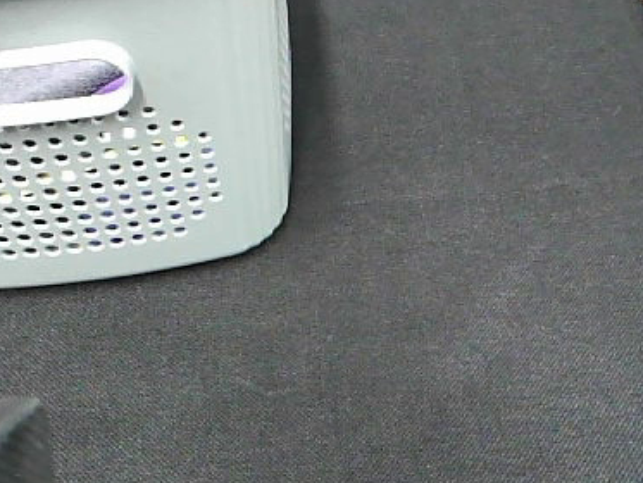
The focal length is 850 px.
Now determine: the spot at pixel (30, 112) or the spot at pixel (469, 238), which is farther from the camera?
The spot at pixel (469, 238)

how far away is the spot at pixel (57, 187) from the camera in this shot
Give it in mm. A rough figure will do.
370 mm

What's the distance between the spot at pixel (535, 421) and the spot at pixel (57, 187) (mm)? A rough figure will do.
231 mm

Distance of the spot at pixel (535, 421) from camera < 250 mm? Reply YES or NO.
NO

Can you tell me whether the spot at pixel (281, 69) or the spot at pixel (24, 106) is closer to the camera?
The spot at pixel (24, 106)

